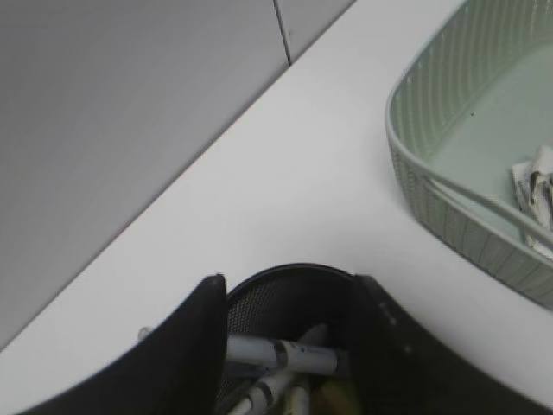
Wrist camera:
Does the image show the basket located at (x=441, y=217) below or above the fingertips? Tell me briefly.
In the image, the basket located at (x=441, y=217) is above the fingertips.
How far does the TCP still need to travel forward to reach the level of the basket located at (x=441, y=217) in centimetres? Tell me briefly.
It's 8.8cm.
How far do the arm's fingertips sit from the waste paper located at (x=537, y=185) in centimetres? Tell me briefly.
Close to 18.0cm.
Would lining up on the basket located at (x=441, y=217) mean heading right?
yes
